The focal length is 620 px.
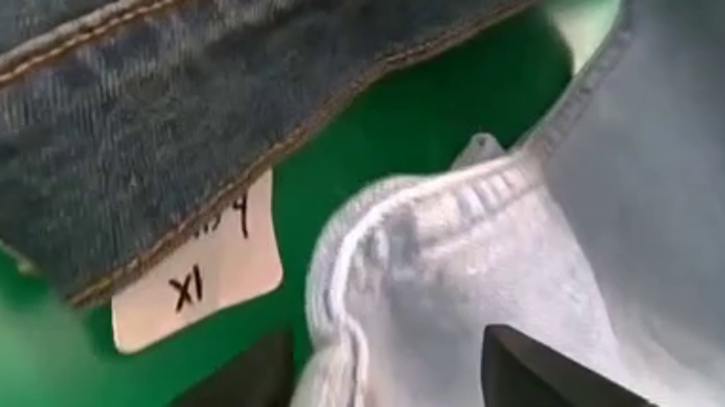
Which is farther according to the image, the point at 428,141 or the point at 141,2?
the point at 428,141

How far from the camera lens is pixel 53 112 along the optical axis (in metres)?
0.100

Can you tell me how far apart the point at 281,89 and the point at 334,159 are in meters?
0.052

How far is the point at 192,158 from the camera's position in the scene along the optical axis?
0.113m

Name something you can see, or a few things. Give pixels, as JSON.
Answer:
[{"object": "light blue denim", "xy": [368, 320]}]

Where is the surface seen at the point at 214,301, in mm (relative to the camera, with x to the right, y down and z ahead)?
(-35, 23, 143)

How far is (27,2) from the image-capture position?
98mm

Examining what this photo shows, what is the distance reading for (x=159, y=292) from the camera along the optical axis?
130 millimetres

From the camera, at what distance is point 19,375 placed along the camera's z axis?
11.7 centimetres

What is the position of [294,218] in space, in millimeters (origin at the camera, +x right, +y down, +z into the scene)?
(-18, 4, 164)

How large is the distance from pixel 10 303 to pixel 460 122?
5.96 inches

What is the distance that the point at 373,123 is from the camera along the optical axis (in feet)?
0.622

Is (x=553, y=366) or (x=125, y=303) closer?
(x=553, y=366)

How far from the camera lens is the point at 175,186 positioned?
4.39 inches

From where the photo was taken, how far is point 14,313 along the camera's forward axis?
119 millimetres

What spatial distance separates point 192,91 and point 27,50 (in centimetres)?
2.7

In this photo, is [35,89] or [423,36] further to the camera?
[423,36]

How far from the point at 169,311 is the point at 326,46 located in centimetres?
6.7
